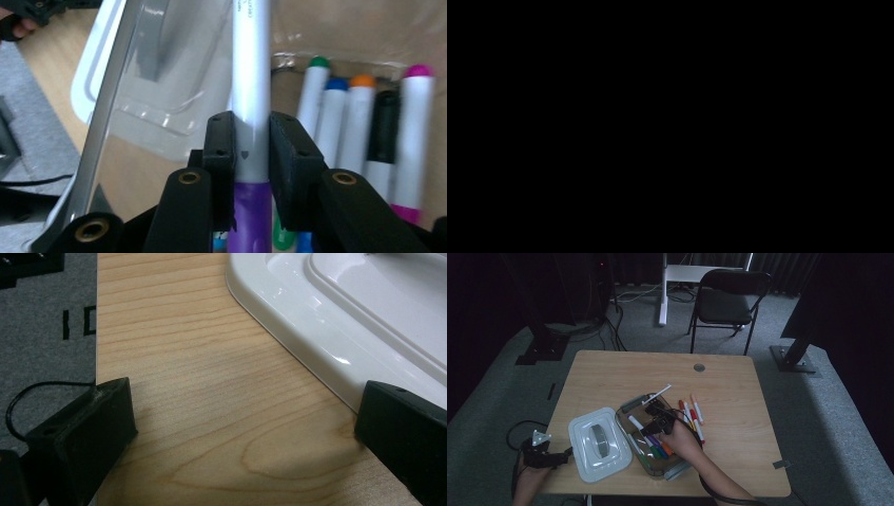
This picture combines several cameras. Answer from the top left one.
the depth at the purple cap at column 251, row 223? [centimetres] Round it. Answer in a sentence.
The purple cap at column 251, row 223 is at a depth of 10 cm.

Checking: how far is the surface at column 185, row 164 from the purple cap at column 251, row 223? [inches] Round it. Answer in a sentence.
The distance of the surface at column 185, row 164 from the purple cap at column 251, row 223 is about 6 in.

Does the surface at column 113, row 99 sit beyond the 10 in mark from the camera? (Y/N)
N

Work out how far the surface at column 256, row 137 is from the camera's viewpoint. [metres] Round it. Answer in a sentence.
The range from the camera to the surface at column 256, row 137 is 0.10 m.

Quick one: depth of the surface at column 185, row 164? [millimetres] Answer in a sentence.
Looking through the camera, the surface at column 185, row 164 is about 232 mm away.

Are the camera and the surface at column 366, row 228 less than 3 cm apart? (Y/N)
N

